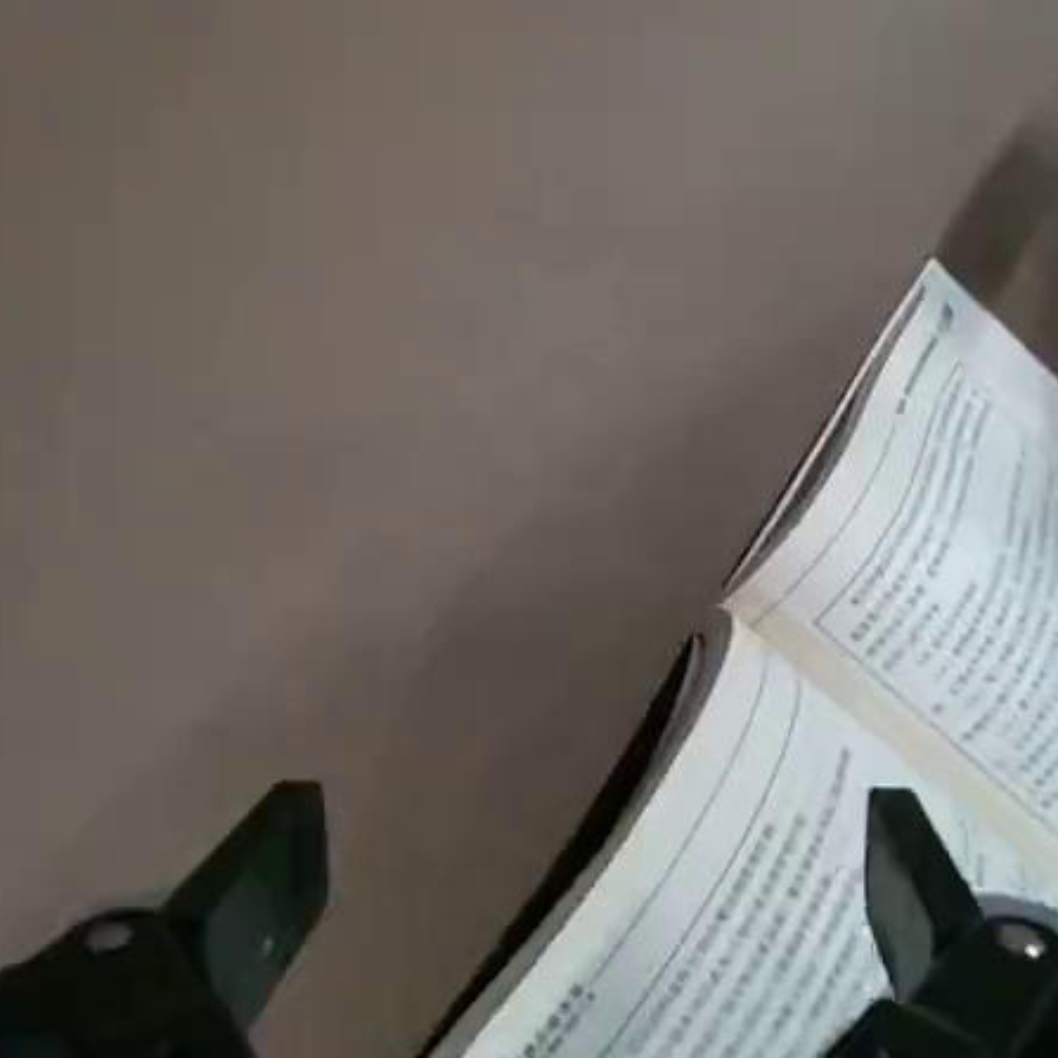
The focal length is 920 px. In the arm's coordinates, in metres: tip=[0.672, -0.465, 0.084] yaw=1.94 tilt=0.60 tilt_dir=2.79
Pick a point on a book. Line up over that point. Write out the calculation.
Book: pixel (1026, 656)
Spot straight below the gripper: (484, 798)
Gap right in the picture ≈ 0.159 m
Gap up in the picture ≈ 0.042 m
Picture right, in the arm's axes = (cos(yaw), sin(yaw)) = (cos(1.94), sin(1.94)) = (-0.361, 0.933)
Picture up, in the arm's axes = (-sin(yaw), cos(yaw)) = (-0.933, -0.361)
Move = gap right × picture right + gap up × picture up = 0.159 × (-0.361, 0.933) + 0.042 × (-0.933, -0.361) = (-0.097, 0.133) m
Goal = tip + move = (0.672, -0.465) + (-0.097, 0.133) = (0.575, -0.332) m
Distance to move = √((-0.097)² + 0.133²) = 0.165 m
Lined up before moving (within 0.02 m)? 0.165 ≥ 0.02, so no
